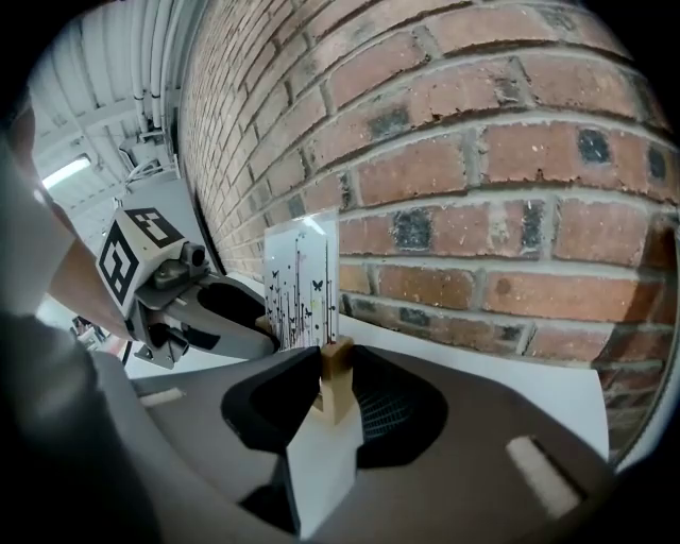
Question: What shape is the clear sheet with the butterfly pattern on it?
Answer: It is a flat, upright rectangle.

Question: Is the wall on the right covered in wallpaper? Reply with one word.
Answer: No

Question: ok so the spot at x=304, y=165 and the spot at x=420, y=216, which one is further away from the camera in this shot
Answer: the spot at x=304, y=165

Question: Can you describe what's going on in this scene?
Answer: A gripper with black fingertips is holding a small wooden piece next to a clear panel decorated with butterflies and thin stems. A second gripper, carrying black-and-white square markers, reaches in from the left. They are working over a white surface beside a red brick wall, with a pale ceiling and a light in the background.

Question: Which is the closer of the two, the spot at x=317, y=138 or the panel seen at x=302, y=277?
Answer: the panel seen at x=302, y=277

